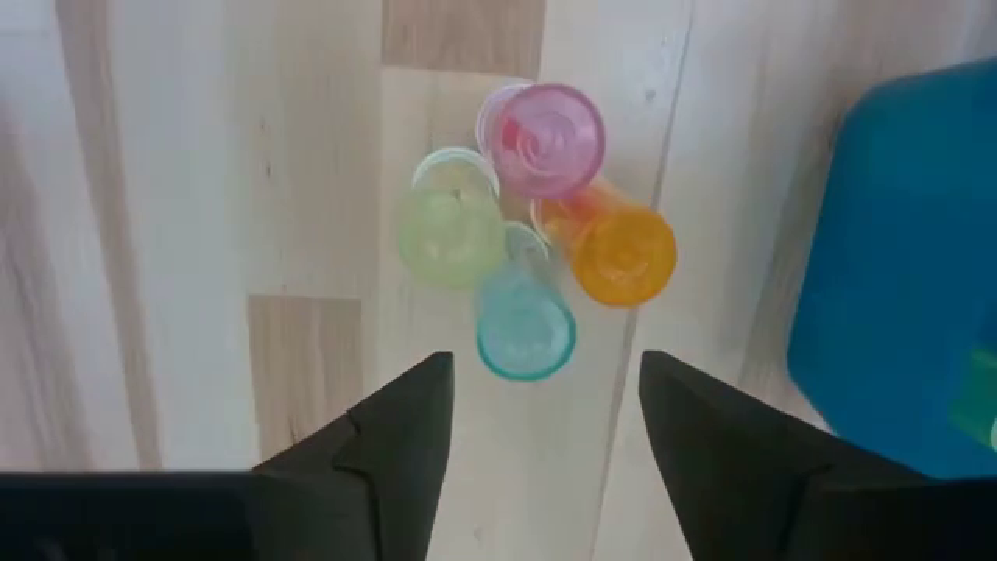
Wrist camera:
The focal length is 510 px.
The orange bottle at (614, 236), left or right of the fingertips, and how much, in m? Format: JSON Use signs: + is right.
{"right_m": 0.012}
